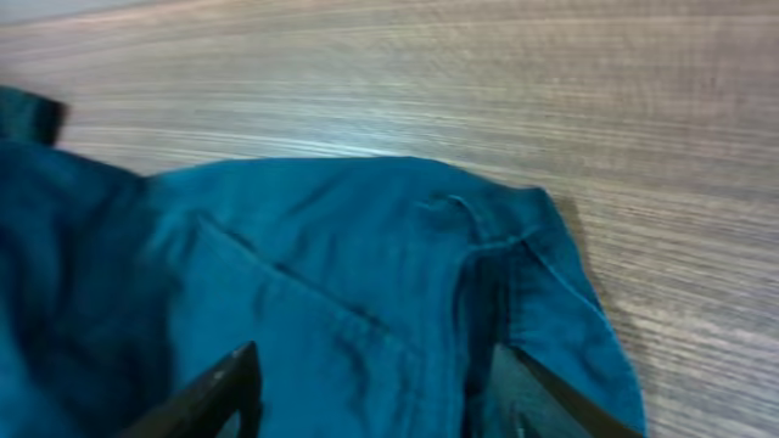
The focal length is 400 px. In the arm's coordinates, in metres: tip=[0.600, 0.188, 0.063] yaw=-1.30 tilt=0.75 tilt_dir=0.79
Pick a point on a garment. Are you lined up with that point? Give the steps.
Garment: pixel (382, 265)
Spot straight below the gripper: (447, 342)
Error right in the picture ≈ -0.028 m
Error up in the picture ≈ 0.029 m
Picture right, in the arm's axes = (cos(yaw), sin(yaw)) = (cos(-1.30), sin(-1.30)) = (0.267, -0.964)
Picture up, in the arm's axes = (-sin(yaw), cos(yaw)) = (0.964, 0.267)
Move = error right · picture right + error up · picture up = -0.028 · (0.267, -0.964) + 0.029 · (0.964, 0.267) = (0.020, 0.035) m
New position = tip + move = (0.600, 0.188) + (0.020, 0.035) = (0.620, 0.223) m
Distance to move = √(0.020² + 0.035²) = 0.040 m
Lined up (within 0.02 m)? 0.040 ≥ 0.02, so no
